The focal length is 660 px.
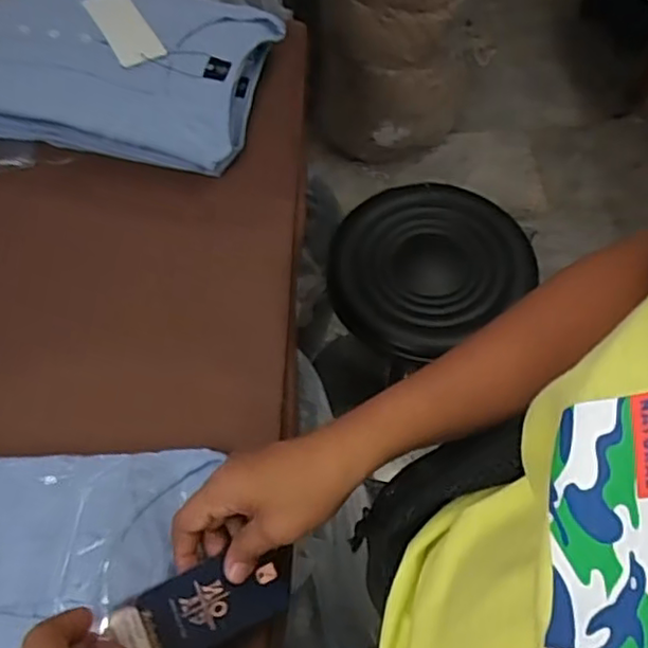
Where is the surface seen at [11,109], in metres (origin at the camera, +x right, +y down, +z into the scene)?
(-0.291, -0.199, 0.608)

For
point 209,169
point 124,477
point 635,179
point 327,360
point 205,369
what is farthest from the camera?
point 635,179

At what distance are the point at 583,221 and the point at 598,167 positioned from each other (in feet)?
0.86

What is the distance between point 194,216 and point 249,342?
0.15m

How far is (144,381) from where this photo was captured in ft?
1.70

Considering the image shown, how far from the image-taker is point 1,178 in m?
0.61

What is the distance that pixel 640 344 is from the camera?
0.717 feet

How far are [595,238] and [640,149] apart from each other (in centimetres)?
36.2

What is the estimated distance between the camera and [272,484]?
1.230 ft

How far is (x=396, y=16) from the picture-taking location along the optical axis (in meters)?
1.37

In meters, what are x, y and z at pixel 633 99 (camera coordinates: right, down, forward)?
(0.865, -0.628, 1.875)

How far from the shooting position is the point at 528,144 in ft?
5.82

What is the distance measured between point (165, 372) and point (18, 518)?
15.2cm

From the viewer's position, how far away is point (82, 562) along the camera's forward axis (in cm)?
41.0

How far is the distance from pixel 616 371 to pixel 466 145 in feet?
5.47

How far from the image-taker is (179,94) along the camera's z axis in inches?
24.42

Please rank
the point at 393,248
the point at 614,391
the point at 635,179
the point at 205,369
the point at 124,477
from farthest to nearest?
the point at 635,179 → the point at 393,248 → the point at 205,369 → the point at 124,477 → the point at 614,391

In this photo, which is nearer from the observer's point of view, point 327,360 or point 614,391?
point 614,391

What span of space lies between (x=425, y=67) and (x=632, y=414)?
1416mm

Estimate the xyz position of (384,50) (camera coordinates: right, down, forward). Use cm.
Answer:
(13.0, -58.8, 143.0)

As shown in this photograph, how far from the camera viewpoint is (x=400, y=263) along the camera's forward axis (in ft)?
3.36

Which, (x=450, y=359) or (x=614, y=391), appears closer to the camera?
(x=614, y=391)

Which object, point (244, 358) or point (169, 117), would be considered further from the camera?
point (169, 117)
